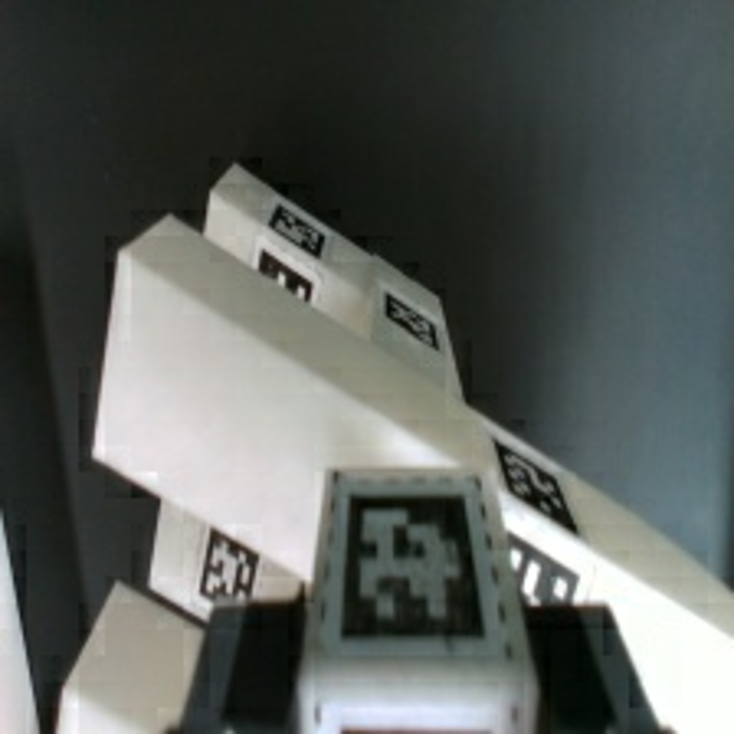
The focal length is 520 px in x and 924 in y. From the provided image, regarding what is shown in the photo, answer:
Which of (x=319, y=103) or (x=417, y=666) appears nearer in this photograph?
(x=417, y=666)

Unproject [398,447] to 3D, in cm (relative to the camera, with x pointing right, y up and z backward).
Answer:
(0.6, -1.2, -12.5)

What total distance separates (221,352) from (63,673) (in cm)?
20.2

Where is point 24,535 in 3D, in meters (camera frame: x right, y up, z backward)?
(-0.164, -0.046, -0.245)

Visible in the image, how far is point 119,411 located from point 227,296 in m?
0.029

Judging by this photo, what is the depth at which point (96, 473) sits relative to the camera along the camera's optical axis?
239 mm

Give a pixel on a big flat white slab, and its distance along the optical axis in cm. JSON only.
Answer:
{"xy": [263, 394], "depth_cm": 12.2}

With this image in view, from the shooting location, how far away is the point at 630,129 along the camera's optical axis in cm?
20.9

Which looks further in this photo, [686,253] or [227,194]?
[686,253]

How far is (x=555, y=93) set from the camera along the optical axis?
20.7cm

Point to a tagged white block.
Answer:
(407, 565)

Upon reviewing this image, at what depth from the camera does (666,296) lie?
0.220m

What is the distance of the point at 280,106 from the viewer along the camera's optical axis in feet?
0.687

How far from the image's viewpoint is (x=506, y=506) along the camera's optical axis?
0.128 meters

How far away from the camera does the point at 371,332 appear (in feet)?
0.526

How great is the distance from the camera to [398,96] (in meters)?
0.208

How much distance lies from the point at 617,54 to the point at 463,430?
0.123 metres

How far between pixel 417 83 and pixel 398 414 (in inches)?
4.16

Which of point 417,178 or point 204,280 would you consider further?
point 417,178
